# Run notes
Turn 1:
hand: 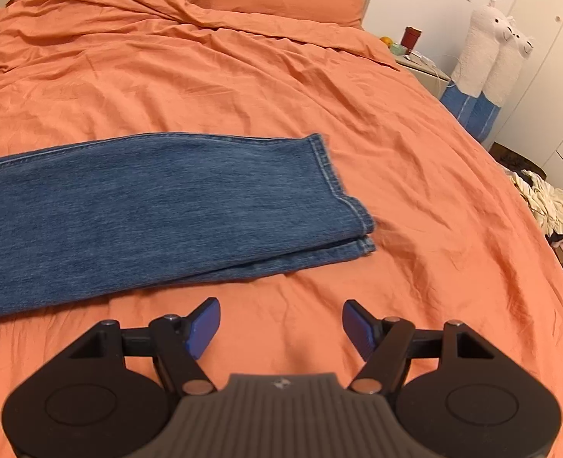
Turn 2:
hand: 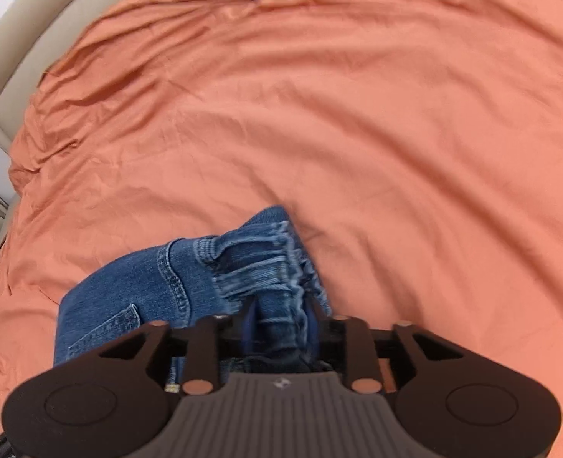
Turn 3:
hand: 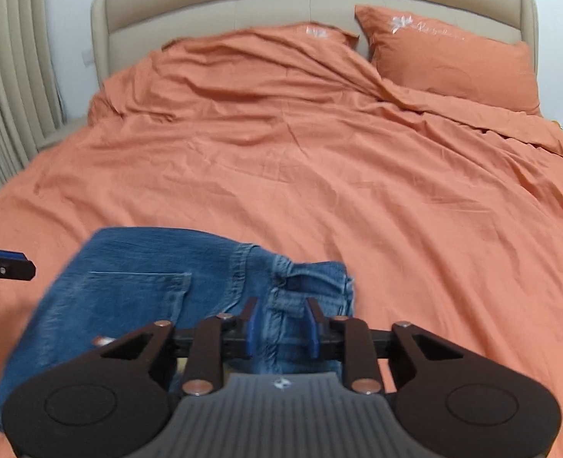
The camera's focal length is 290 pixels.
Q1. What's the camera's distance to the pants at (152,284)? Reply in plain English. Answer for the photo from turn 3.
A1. By my estimate, the pants at (152,284) are 230 mm from the camera.

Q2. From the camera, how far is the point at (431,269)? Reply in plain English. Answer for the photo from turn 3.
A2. The point at (431,269) sits 255 mm from the camera.

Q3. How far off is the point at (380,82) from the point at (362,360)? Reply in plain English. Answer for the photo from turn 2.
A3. The point at (362,360) and the point at (380,82) sit about 258 mm from each other.

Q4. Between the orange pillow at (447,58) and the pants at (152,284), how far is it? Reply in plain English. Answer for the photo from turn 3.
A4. As the crow flies, the pants at (152,284) to the orange pillow at (447,58) is 895 mm.

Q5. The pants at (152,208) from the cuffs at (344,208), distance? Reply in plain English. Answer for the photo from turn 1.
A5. The actual distance between the pants at (152,208) and the cuffs at (344,208) is close to 197 mm.

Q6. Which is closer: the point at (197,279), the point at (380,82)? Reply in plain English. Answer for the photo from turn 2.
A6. Comparing the point at (197,279) with the point at (380,82), the nearer to the camera is the point at (197,279).

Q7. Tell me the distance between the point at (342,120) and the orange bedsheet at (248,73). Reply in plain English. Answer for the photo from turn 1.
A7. Straight-line distance, the point at (342,120) to the orange bedsheet at (248,73): 187 mm.

